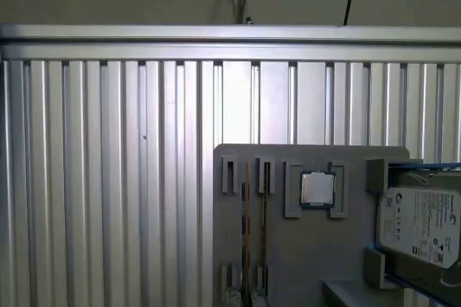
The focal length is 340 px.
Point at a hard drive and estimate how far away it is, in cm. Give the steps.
Pixel: (436, 212)
Edges: (436, 168), (436, 298)
Apparent span = 298 − 168 = 130 px
Physical span ≈ 10.2 cm
Distance from the camera = focal length × physical span / apparent span = 340 × 10.2 / 130 = 26.7 cm
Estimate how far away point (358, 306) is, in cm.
28.9
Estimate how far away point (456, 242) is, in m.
0.24
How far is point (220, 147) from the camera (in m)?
0.35
